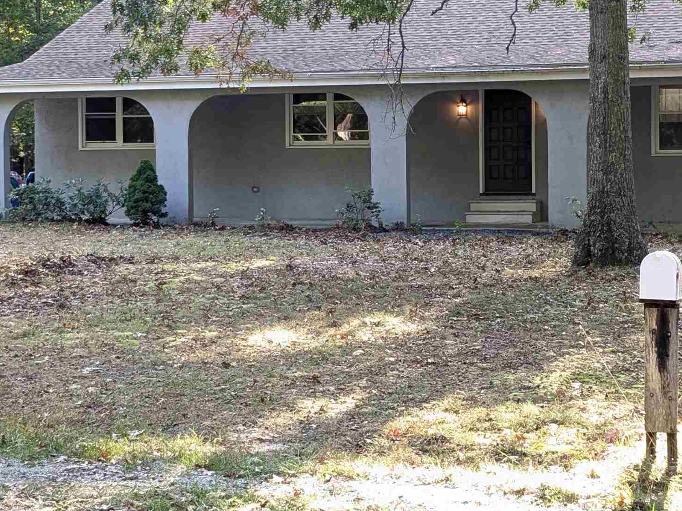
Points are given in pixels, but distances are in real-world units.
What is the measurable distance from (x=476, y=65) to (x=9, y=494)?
43.2 feet

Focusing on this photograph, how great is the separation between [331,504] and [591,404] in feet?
8.70

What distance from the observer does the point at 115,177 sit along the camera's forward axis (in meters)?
20.6

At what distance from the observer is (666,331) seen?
561 centimetres

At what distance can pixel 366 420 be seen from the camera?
7003 millimetres

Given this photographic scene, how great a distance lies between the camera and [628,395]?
7456 millimetres

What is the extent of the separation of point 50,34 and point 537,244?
20.6 metres

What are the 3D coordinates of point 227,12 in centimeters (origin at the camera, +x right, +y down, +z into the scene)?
(-131, -281, 1299)

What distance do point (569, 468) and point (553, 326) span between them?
13.8 feet

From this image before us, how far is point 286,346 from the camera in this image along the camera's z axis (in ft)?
30.6

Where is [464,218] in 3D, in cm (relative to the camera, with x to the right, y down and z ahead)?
(210, -63, 1921)

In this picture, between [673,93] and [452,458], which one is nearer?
[452,458]

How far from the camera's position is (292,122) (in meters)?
19.8

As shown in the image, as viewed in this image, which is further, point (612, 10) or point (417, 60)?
point (417, 60)

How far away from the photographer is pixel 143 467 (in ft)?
19.2

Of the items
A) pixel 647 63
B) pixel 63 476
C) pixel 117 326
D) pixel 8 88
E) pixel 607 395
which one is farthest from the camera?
pixel 8 88

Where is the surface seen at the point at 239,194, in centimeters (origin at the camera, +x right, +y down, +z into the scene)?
(-181, -110, 2012)

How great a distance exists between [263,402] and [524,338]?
9.69 feet

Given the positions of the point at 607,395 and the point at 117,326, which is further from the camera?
the point at 117,326

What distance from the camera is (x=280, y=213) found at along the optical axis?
1997 centimetres

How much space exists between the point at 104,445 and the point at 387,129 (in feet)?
41.1

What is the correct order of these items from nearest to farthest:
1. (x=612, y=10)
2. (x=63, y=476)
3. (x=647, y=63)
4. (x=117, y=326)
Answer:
(x=63, y=476)
(x=117, y=326)
(x=612, y=10)
(x=647, y=63)

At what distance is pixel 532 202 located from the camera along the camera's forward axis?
1871 cm
